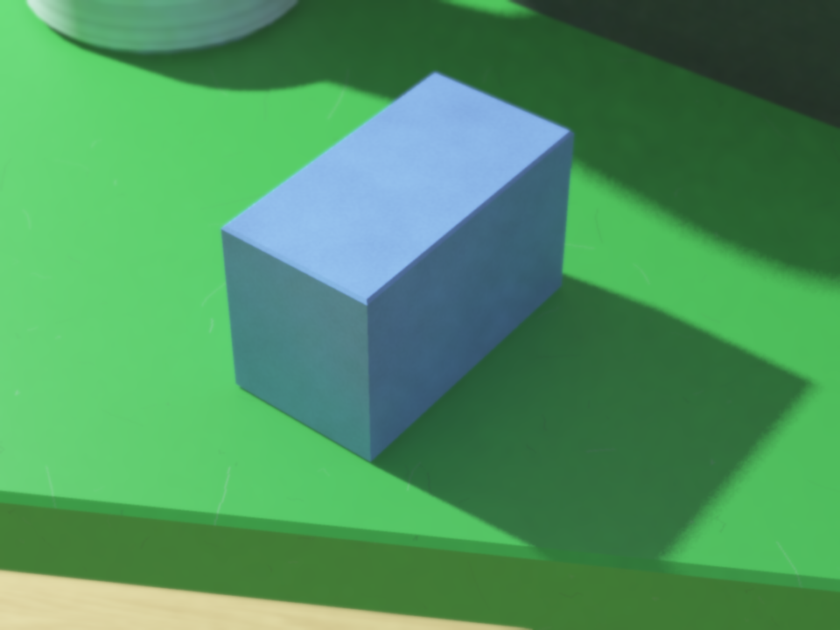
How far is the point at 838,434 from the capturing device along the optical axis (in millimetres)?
404

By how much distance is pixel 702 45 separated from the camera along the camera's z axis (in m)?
0.515

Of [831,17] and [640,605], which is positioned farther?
[831,17]

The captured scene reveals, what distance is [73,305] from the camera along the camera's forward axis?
0.438 m

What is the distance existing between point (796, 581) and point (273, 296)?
0.446 feet

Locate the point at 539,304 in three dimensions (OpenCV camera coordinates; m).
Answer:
(0.032, -0.003, 0.437)

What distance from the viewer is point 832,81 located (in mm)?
492

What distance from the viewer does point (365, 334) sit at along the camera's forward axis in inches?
14.49

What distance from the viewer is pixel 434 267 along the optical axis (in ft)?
1.246

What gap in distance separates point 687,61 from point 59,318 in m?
0.216

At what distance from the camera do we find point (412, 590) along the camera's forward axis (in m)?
0.390

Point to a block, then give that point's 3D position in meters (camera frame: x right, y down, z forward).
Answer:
(397,261), at (-0.005, -0.012, 0.372)

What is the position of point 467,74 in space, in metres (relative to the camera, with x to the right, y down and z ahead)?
(0.015, -0.076, 0.521)

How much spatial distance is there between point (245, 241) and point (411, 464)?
0.068m

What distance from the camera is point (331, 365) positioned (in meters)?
0.383

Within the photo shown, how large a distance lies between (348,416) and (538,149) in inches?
3.17

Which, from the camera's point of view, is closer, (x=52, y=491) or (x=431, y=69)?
(x=52, y=491)

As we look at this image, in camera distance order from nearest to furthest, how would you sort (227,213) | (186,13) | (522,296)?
(522,296)
(227,213)
(186,13)
